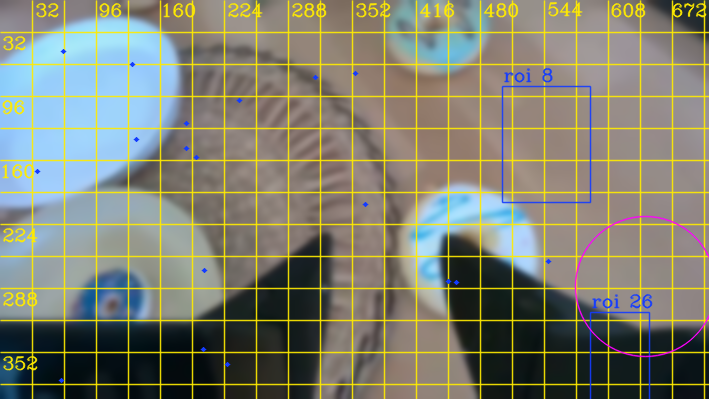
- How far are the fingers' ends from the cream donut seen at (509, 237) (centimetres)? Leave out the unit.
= 12.8
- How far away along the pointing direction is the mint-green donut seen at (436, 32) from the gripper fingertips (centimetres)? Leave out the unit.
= 21.4
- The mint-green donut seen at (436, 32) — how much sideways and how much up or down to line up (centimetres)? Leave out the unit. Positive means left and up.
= -5.3, 7.9
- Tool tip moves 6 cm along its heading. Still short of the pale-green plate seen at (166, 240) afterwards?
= Yes.
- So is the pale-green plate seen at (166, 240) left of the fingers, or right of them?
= left
